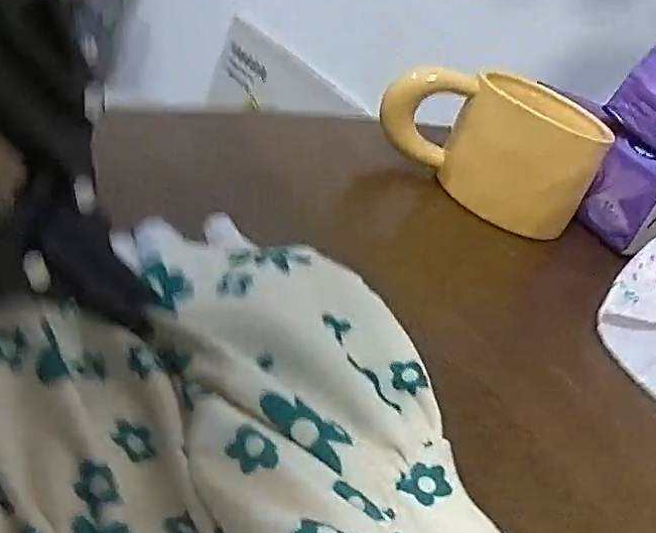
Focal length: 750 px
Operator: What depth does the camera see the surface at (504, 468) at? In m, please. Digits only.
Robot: 0.269
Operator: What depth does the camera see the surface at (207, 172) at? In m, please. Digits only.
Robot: 0.395
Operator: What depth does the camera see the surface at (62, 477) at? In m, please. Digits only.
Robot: 0.180
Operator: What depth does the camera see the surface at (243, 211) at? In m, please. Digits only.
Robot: 0.371
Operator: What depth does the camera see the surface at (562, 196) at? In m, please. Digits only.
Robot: 0.453
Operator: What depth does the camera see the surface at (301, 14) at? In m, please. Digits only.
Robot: 1.183
